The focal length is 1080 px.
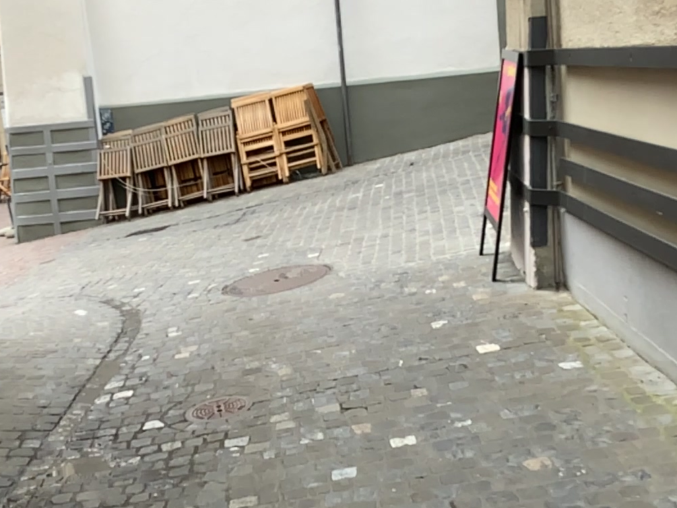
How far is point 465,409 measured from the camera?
4.23 m

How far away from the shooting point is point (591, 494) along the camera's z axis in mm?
3337

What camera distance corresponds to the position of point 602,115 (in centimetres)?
471

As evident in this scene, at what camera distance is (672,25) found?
3818mm

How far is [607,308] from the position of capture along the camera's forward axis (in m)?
4.93

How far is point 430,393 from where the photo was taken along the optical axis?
4462 mm

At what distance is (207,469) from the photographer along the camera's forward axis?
4.09m

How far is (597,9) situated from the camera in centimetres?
461
